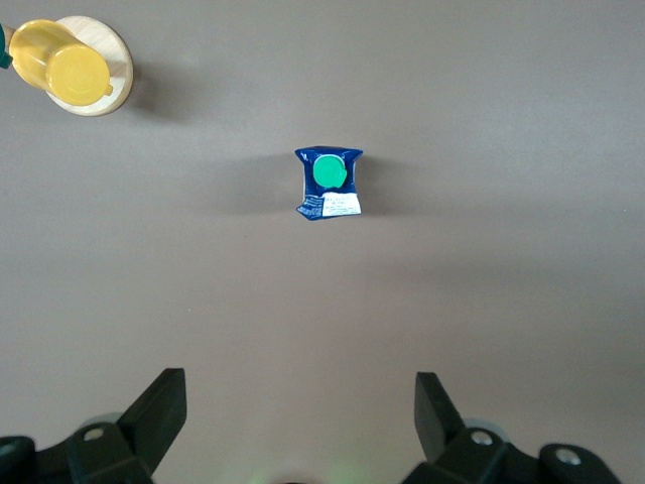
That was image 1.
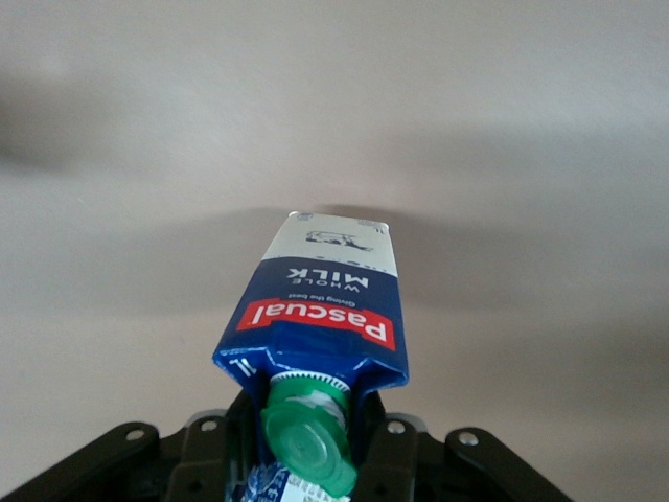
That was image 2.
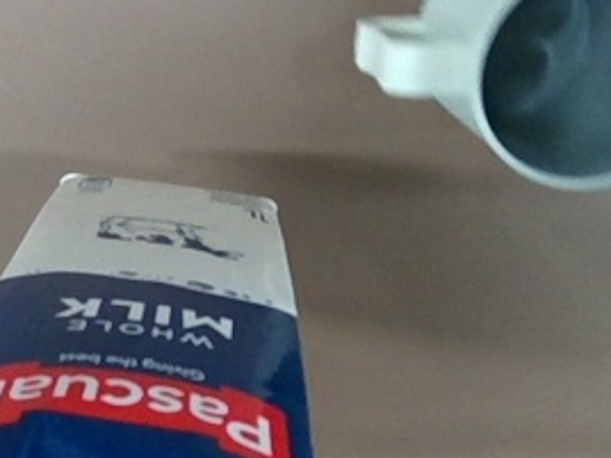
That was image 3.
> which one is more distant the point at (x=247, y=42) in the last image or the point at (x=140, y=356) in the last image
point at (x=247, y=42) in the last image
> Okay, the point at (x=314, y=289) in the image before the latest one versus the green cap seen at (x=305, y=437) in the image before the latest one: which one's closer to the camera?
green cap seen at (x=305, y=437) in the image before the latest one
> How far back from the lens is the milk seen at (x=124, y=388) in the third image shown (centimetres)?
14.9
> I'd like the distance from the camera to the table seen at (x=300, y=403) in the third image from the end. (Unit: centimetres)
66.7
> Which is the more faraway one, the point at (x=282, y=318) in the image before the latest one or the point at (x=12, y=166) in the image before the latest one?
point at (x=12, y=166) in the image before the latest one
